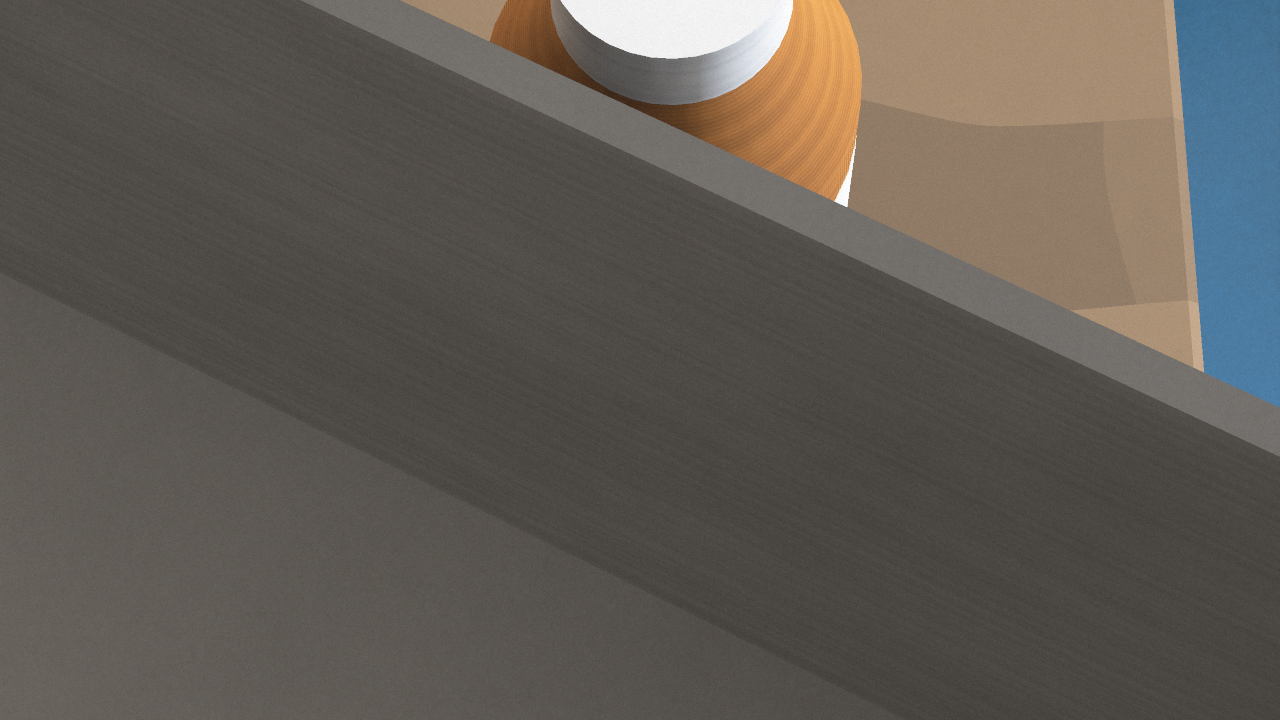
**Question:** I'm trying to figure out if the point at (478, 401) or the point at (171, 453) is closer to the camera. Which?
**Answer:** the point at (478, 401)

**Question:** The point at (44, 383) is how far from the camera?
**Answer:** 45.1 cm

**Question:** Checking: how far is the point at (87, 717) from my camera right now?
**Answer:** 43.3 cm

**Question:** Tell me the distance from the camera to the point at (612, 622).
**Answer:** 43.7 cm

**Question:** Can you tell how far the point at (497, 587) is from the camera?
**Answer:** 43.9 cm

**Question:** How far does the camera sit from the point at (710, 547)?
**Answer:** 39.7 cm

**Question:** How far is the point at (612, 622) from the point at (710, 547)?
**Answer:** 4.4 cm

